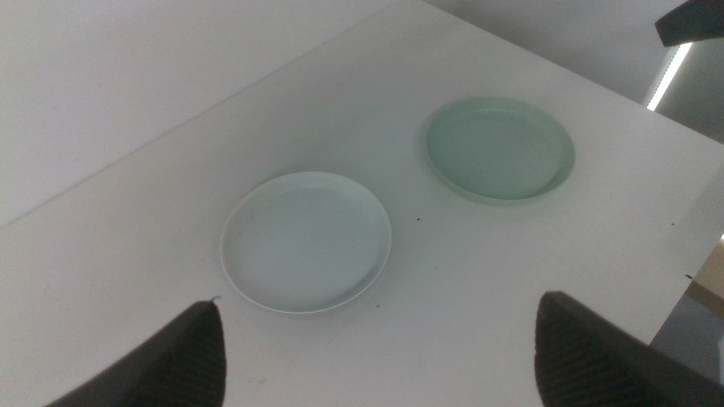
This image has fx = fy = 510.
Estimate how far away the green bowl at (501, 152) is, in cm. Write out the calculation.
True span ≈ 18.5 cm
Edges: (428, 151), (574, 151)
Span in the image = 574 - 428 = 146 px
Distance from the camera = focal length * true span / span in the image = 510 * 18.5 / 146 = 64.6 cm
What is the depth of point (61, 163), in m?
0.625
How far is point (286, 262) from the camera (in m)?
0.582
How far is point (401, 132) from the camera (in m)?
0.709
